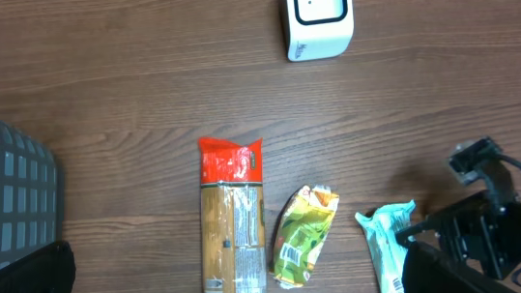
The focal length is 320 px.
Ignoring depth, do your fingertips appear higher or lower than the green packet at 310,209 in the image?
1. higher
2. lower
2.
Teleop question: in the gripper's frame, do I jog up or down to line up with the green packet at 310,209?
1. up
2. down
2.
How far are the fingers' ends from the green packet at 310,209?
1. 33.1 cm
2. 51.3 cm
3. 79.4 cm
1.
